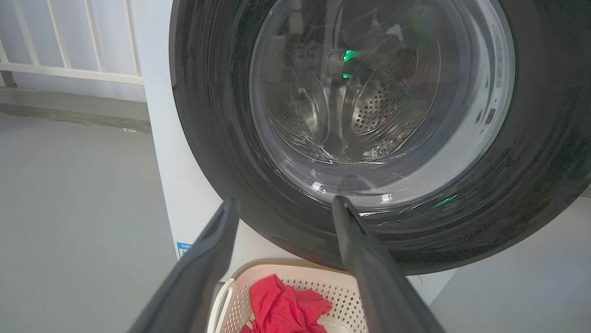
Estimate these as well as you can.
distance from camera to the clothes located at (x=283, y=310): 16.1 inches.
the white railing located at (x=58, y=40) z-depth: 40.8 inches.
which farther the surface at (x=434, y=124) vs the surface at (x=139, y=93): The surface at (x=139, y=93).
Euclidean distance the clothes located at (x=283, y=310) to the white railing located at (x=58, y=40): 58.8 inches.
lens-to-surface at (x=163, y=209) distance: 28.4 inches.
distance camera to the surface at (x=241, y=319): 17.1 inches.
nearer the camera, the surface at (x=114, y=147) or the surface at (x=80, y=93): The surface at (x=114, y=147).
